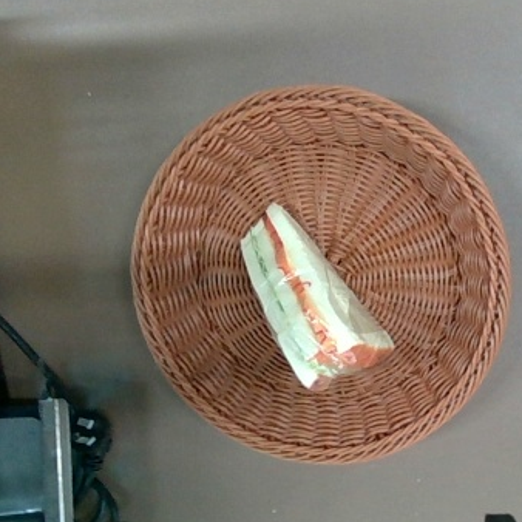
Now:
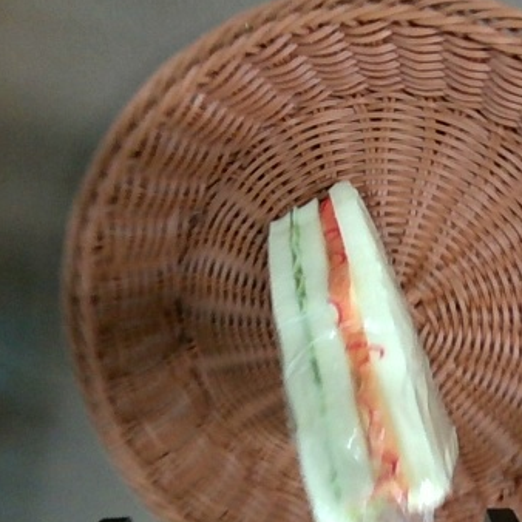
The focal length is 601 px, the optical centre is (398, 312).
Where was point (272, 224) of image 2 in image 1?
[242, 241]
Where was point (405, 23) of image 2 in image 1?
[275, 110]
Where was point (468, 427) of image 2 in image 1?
[395, 328]
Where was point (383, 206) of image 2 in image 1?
[301, 210]
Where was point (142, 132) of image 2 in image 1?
[156, 209]
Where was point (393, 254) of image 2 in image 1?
[315, 236]
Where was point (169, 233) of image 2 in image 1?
[186, 265]
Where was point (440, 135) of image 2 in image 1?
[321, 162]
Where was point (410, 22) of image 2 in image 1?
[277, 109]
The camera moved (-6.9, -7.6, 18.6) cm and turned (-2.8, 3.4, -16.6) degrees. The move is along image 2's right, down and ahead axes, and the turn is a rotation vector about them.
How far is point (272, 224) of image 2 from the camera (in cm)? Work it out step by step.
Match in image 1: (242, 241)
Lens distortion: small
With the camera's turn undone = (242, 241) rotated by (2.8, -3.4, 16.6) degrees = (234, 162)
Parallax in y = 162 - 224 = -62 px
Pixels from centre = 162 - 312 = -150 px
Depth = (focal length × move down - pixels from centre × move ahead) / parallax = (601 × (-7.6) - (-150) × 18.6) / (-62) = (-4567.6 - (-2790)) / (-62) = -1777.6 / (-62) = 28.7 cm
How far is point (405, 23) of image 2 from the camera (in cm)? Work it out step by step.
Match in image 1: (275, 110)
Lens distortion: small
With the camera's turn undone = (275, 110) rotated by (2.8, -3.4, 16.6) degrees = (305, 42)
Parallax in x = 305 - 405 = -100 px
Pixels from centre = 305 - 398 = -93 px
Depth = (focal length × move right - pixels from centre × move ahead) / parallax = (601 × (-6.9) - (-93) × 18.6) / (-100) = (-4146.9 - (-1729.8)) / (-100) = -2417.1 / (-100) = 24.2 cm
